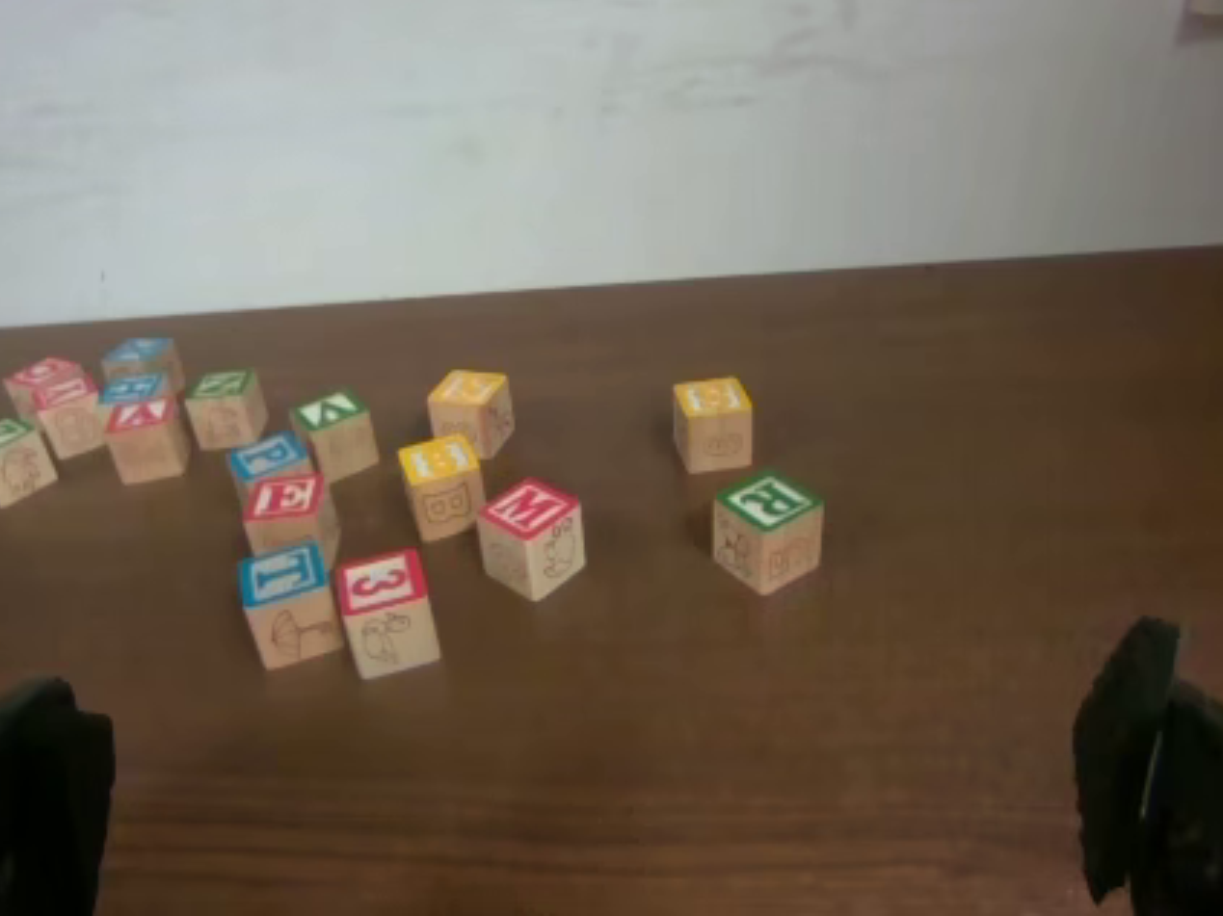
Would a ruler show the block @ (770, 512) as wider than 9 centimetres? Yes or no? No.
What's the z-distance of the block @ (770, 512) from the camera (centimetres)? 34.6 centimetres.
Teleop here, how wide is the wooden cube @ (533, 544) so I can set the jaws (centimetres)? 4.1 centimetres.
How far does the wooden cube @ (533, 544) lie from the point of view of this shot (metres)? 0.352 metres.
